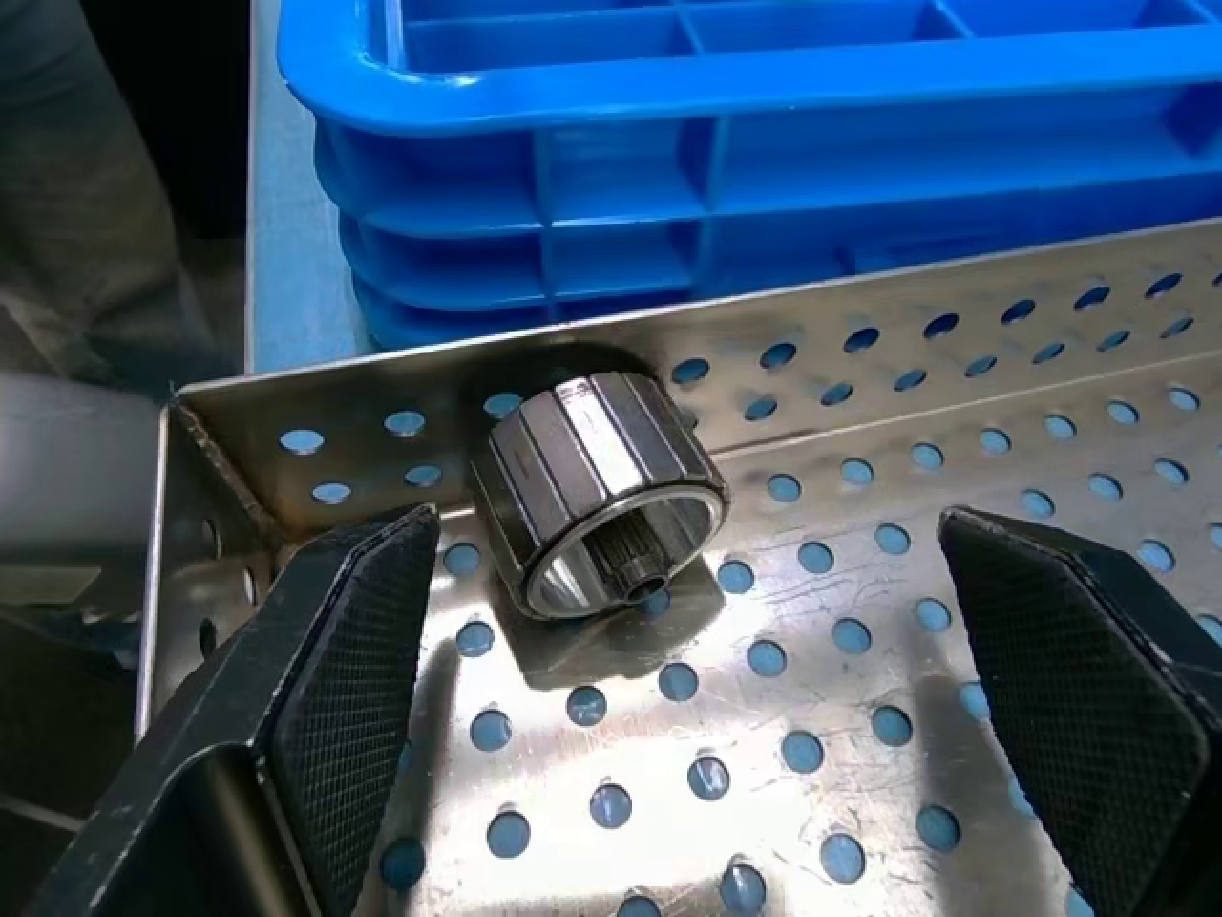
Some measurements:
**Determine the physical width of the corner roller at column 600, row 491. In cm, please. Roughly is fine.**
Somewhere near 3 cm.

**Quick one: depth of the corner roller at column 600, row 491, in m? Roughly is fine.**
About 0.10 m.

